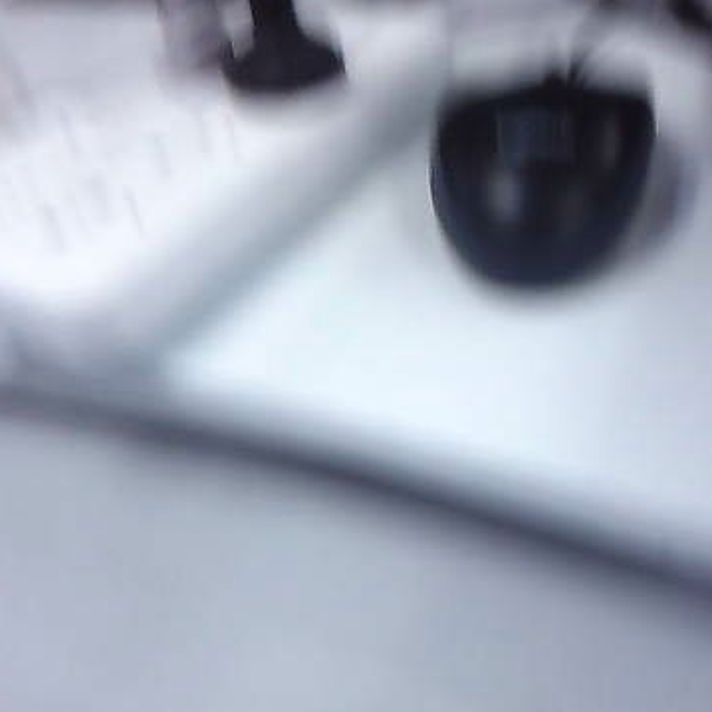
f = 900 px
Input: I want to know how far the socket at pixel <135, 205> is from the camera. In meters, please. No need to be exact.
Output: 0.24 m
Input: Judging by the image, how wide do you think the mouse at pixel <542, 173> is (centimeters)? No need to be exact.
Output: 6 cm
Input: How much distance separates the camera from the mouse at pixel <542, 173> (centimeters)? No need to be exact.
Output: 23 cm
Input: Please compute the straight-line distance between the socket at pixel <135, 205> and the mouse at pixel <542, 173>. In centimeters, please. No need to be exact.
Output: 11 cm
